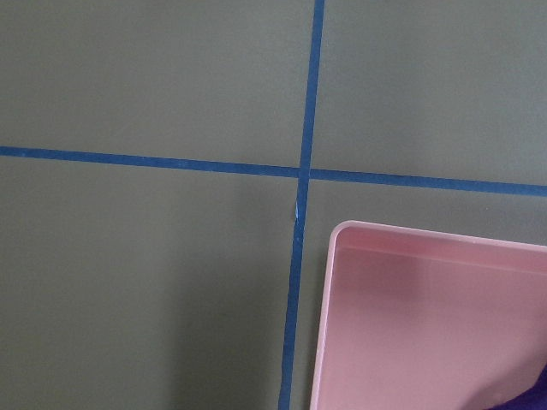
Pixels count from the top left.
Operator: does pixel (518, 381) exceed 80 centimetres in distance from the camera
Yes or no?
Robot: No.
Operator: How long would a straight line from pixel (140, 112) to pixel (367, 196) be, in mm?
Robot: ~243 millimetres.
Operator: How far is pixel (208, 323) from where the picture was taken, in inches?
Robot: ~14.5 inches.
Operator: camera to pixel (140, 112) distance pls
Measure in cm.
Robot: ~40.6 centimetres.
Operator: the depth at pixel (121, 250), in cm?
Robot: ~38.5 centimetres.
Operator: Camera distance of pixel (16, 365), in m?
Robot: ~0.374 metres.
